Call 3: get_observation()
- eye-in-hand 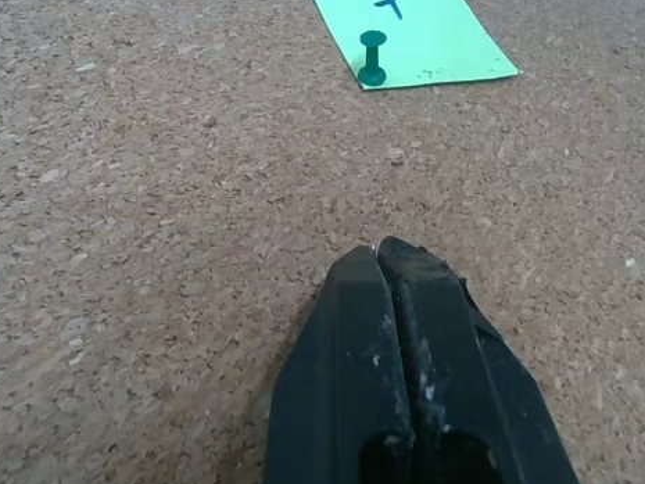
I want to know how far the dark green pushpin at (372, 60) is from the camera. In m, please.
0.141 meters

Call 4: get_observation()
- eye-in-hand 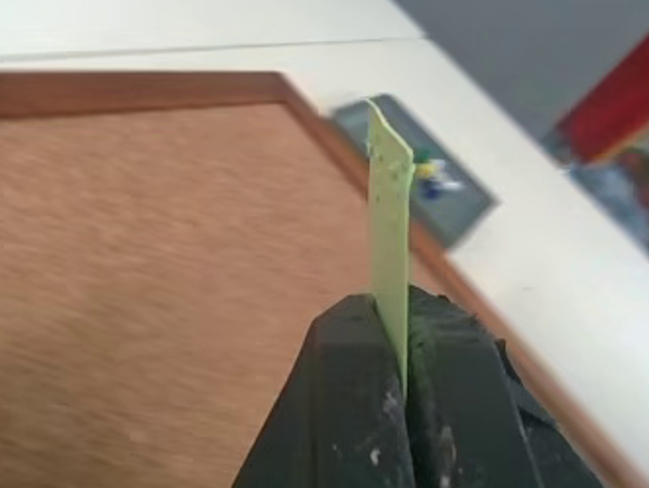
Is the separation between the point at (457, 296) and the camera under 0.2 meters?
no

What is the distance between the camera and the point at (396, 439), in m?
0.065 meters

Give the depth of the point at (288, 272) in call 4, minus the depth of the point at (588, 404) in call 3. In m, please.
0.169 meters

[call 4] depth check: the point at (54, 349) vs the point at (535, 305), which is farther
the point at (535, 305)

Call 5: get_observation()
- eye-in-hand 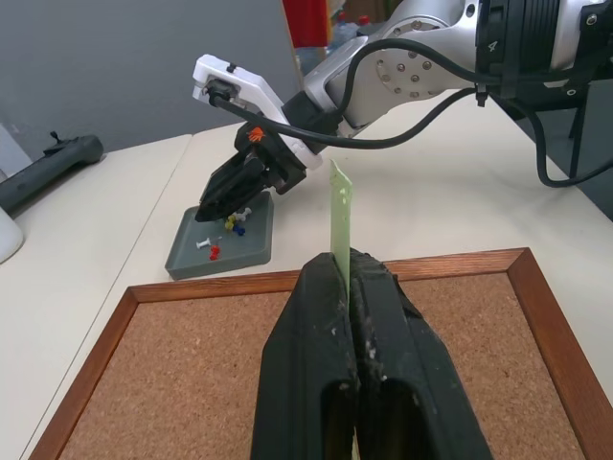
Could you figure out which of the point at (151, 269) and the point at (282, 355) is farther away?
the point at (151, 269)

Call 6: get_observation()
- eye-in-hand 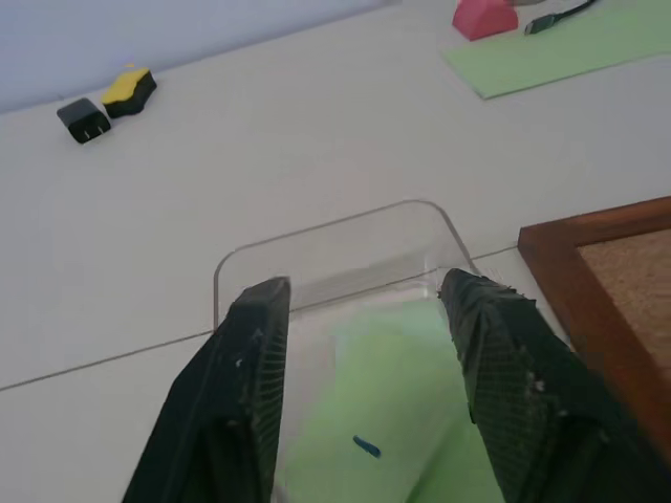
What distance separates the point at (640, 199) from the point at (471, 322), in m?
0.217 meters

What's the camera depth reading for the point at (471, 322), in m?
0.083 meters

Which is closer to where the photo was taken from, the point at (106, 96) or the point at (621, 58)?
the point at (621, 58)

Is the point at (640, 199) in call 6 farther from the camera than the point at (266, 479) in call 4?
yes

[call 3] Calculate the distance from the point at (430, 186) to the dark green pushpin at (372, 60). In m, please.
0.041 meters

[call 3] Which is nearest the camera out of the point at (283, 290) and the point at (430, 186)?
the point at (283, 290)

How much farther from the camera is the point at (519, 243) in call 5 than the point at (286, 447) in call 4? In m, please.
0.199 meters

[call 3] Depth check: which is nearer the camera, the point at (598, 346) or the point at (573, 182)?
the point at (598, 346)

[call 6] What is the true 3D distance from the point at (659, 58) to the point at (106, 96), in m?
0.541 meters

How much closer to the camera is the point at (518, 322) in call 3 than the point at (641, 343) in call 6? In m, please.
0.064 meters

